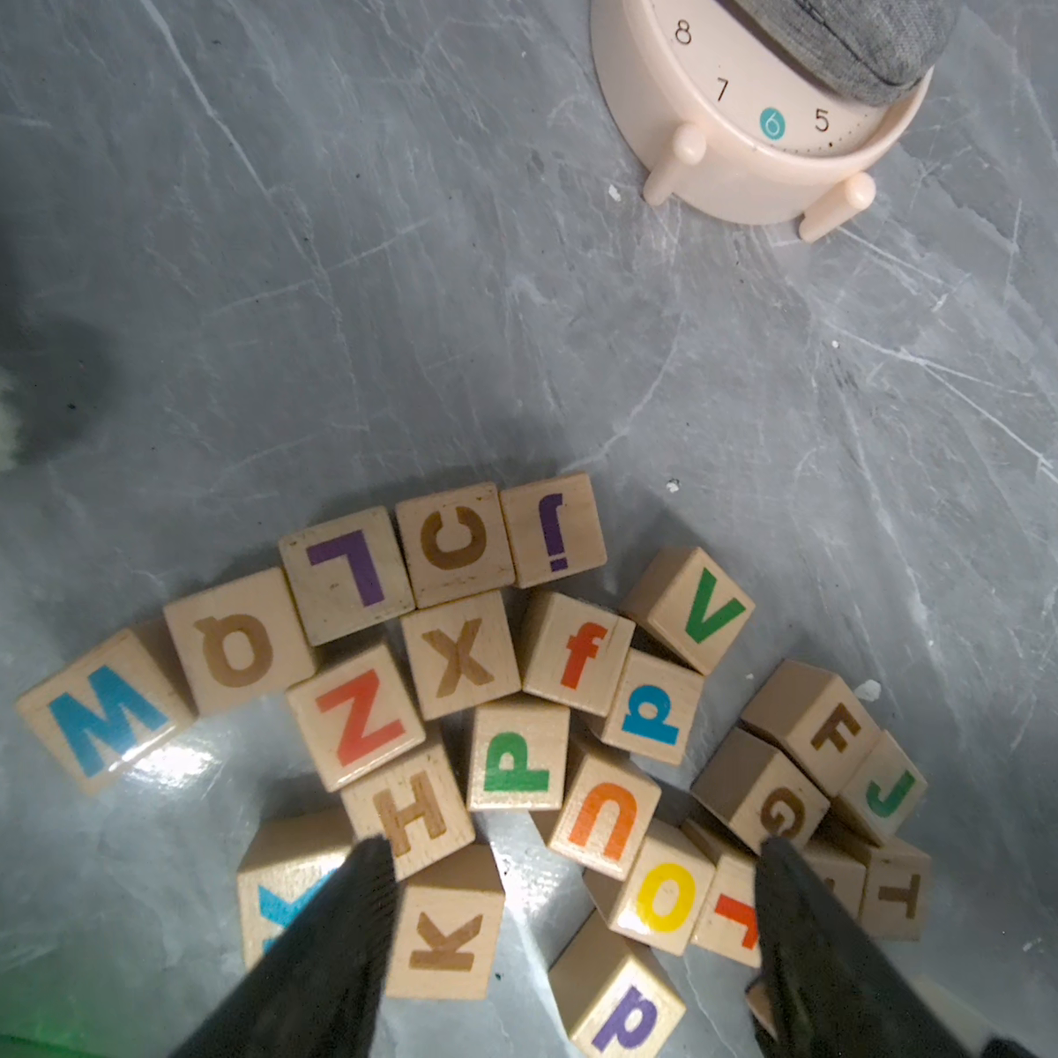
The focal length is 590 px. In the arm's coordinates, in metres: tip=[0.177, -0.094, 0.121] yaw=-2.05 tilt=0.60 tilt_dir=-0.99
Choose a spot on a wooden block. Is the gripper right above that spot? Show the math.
Wooden block: pixel (109, 711)
Going straight down, the gripper lands at: (496, 731)
Error right in the picture ≈ -0.095 m
Error up in the picture ≈ 0.011 m
Picture right, in the arm's axes = (cos(yaw), sin(yaw)) = (cos(-2.05), sin(-2.05)) = (-0.461, -0.887)
Picture up, in the arm's axes = (-sin(yaw), cos(yaw)) = (0.887, -0.461)
Move = error right × picture right + error up × picture up = -0.095 × (-0.461, -0.887) + 0.011 × (0.887, -0.461) = (0.054, 0.079) m
Goal = tip + move = (0.177, -0.094) + (0.054, 0.079) = (0.231, -0.015) m
Length of the move = √(0.054² + 0.079²) = 0.096 m
Lined up (within 0.02 m)? 0.096 ≥ 0.02, so no
